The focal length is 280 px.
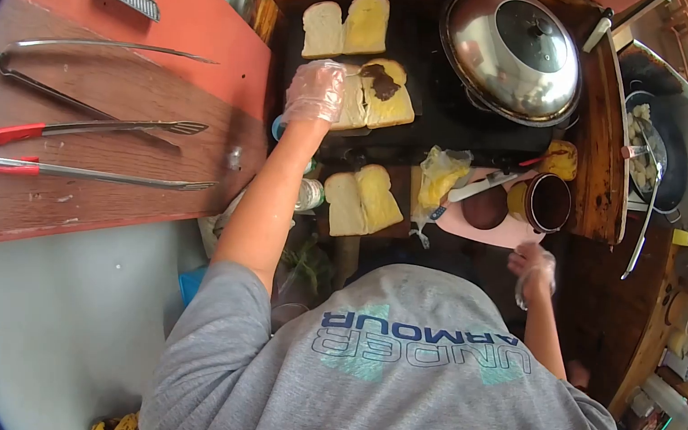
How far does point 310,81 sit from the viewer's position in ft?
1.238

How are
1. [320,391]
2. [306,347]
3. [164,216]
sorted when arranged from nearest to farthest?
[320,391], [306,347], [164,216]

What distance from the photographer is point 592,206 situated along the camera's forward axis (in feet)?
1.465

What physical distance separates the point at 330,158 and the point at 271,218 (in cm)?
37.5

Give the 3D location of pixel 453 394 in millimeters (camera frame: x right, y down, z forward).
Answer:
(90, 157, 190)

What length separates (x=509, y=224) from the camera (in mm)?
622

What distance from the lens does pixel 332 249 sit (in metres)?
1.185

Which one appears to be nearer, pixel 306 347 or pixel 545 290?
pixel 306 347

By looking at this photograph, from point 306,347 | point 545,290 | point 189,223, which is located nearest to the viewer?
point 306,347

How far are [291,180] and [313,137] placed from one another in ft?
0.230

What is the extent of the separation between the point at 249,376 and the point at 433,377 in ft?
0.526

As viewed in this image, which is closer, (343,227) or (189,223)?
(189,223)

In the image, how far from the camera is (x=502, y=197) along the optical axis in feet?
2.009

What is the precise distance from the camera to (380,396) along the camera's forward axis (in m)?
0.190

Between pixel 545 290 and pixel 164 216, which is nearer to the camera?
pixel 164 216

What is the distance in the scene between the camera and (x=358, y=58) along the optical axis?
571 mm

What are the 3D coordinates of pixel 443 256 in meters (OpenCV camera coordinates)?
(0.501, 0.210, 1.334)

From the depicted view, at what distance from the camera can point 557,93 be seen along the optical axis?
15.39 inches

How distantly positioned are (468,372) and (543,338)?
11.65 inches

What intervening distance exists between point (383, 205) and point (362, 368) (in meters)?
0.475

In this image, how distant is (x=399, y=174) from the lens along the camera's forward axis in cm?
66.3

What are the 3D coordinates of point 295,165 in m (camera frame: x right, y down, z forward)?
(-0.069, -0.069, 0.386)

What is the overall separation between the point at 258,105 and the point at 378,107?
0.906ft
